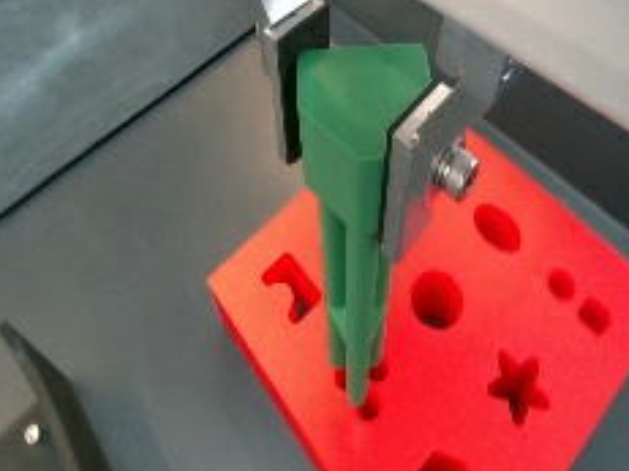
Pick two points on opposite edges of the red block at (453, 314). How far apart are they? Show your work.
Actual size: about 22.8 cm
Edge pixels: (321, 470), (552, 198)
Size in the image = sqrt((552 - 321)^2 + (470 - 198)^2) = 357 px
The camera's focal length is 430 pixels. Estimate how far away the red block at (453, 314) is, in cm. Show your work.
Distance from the camera = focal length * actual size / size in the image = 430 * 22.8 / 357 = 27.5 cm
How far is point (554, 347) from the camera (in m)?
0.27
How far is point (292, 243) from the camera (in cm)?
31.9
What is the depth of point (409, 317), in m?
0.29
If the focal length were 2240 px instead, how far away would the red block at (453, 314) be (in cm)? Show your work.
Distance from the camera = focal length * actual size / size in the image = 2240 * 22.8 / 357 = 143.1 cm
